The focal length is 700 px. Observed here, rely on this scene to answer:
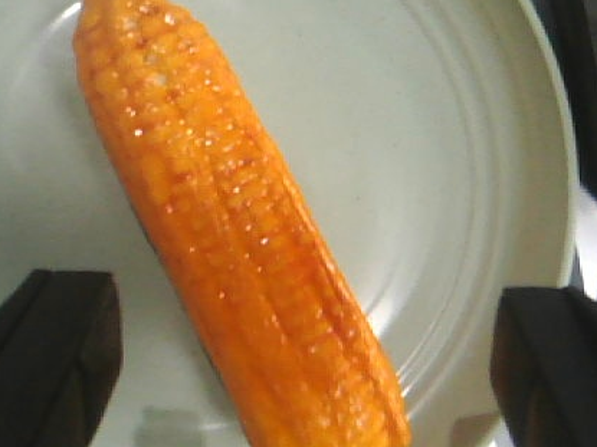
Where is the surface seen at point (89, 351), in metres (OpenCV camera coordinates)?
(-0.027, 0.017, 0.095)

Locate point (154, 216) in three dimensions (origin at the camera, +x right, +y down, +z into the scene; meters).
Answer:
(-0.033, -0.002, 0.164)

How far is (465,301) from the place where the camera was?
0.674ft

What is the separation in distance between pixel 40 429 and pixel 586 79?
169 mm

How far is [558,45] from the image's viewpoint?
7.83 inches

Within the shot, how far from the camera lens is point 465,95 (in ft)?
0.687

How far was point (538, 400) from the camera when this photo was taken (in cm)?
9.1

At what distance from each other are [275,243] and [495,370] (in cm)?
6.8

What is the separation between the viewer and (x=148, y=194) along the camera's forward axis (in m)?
0.163

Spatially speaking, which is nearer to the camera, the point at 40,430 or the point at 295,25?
the point at 40,430

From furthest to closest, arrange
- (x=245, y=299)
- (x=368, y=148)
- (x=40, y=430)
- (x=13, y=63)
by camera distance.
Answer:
(x=368, y=148) > (x=13, y=63) > (x=245, y=299) > (x=40, y=430)

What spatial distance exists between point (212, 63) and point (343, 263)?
7.1 cm

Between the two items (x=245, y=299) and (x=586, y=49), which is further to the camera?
(x=586, y=49)

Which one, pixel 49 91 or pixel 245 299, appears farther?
pixel 49 91

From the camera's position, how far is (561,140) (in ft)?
0.640

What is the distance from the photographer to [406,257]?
207 mm

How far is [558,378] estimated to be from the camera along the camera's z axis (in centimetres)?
8.8

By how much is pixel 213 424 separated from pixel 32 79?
10.4 centimetres

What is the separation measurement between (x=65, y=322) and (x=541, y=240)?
142 millimetres

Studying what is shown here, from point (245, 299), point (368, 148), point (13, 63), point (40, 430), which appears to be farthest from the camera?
point (368, 148)

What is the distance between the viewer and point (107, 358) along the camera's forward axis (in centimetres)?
10.4

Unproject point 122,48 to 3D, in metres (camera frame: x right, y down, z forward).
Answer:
(-0.040, -0.040, 0.160)

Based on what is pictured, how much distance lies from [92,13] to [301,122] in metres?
0.067
